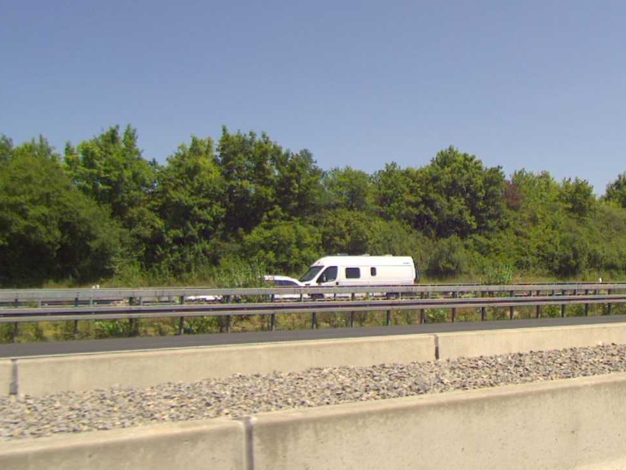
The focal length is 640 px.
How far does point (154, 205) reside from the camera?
5131 centimetres

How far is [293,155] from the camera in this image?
52.4 metres

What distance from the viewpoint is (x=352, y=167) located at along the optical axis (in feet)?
201

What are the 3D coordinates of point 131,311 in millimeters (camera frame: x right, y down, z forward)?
(-4677, 1937, 17287)

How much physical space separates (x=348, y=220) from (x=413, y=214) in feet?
23.2

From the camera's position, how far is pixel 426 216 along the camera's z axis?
58.1 metres

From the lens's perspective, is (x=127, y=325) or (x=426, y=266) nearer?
(x=127, y=325)

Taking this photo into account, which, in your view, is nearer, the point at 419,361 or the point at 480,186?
the point at 419,361

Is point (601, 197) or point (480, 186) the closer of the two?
point (480, 186)

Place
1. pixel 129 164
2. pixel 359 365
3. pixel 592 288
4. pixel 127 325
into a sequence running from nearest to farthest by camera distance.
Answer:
pixel 359 365
pixel 127 325
pixel 592 288
pixel 129 164

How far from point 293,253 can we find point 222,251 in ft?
18.9

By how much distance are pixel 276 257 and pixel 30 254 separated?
16922 mm

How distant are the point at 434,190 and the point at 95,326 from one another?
4204cm

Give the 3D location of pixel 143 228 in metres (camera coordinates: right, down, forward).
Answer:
(-12.31, -0.42, 48.95)

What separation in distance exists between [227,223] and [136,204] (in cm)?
683

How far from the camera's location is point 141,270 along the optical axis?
4833cm

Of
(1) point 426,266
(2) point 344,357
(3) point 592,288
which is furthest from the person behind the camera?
(1) point 426,266

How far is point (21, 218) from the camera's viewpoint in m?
45.1

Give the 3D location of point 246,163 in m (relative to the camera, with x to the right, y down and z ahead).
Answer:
(-5.19, -5.51, 52.54)

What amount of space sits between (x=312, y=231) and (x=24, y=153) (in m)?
21.3

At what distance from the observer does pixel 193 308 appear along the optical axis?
59.0 ft

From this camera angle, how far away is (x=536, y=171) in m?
68.7

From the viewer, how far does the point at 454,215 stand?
2251 inches
